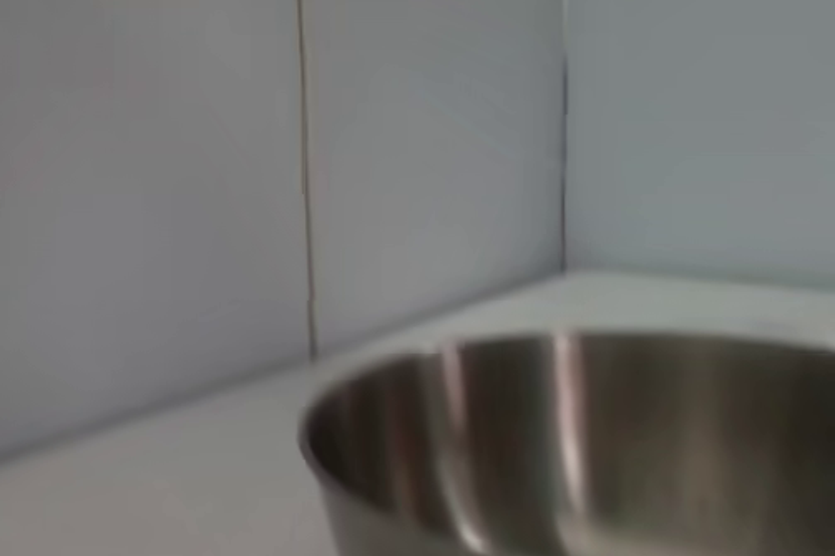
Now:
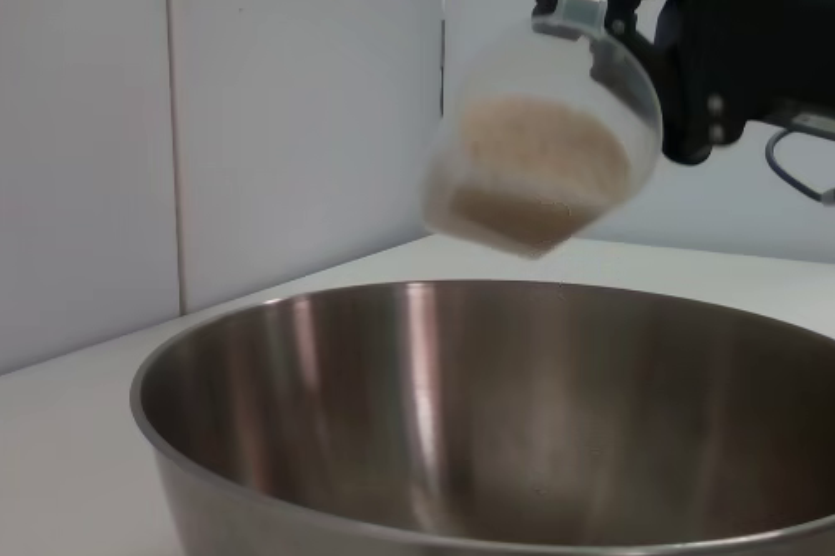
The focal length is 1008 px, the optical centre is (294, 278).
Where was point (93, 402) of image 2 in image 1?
[240, 439]
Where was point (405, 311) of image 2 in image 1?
[552, 364]
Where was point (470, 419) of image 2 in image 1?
[616, 465]
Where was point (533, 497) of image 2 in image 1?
[681, 543]
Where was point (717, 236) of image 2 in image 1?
out of view
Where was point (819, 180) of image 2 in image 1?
out of view
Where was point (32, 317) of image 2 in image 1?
[179, 357]
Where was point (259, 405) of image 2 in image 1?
[413, 449]
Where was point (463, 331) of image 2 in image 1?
[608, 379]
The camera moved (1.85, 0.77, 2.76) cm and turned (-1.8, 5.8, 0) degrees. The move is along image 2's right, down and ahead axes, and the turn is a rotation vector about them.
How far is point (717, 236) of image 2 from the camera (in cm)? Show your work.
Same point in image 1: out of view, so can't triangulate
Depth by eye ≈ 86.5 cm
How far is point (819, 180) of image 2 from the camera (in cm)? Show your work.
Same point in image 1: out of view, so can't triangulate
Depth by eye ≈ 81.0 cm
